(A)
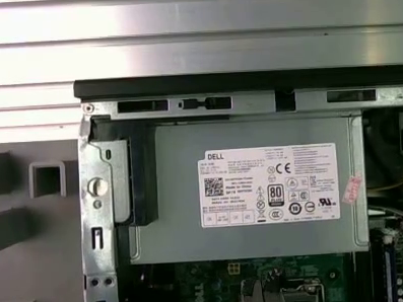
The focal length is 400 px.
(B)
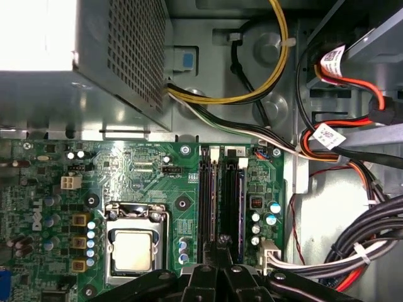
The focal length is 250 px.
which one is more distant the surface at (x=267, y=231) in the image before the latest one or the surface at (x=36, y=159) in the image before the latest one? the surface at (x=36, y=159) in the image before the latest one
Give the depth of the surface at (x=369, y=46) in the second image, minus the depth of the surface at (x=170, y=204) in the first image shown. -10.0 cm
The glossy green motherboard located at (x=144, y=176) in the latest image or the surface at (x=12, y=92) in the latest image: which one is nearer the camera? the surface at (x=12, y=92) in the latest image
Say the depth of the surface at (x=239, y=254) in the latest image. 17.3 cm
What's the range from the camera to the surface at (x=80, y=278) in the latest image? 20.3 cm
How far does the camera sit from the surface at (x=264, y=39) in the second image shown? 21.1 cm
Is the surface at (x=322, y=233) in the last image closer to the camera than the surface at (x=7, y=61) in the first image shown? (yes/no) yes
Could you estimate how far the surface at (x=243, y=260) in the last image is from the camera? 17.8 cm
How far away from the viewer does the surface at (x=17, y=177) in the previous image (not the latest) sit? 38.8 cm
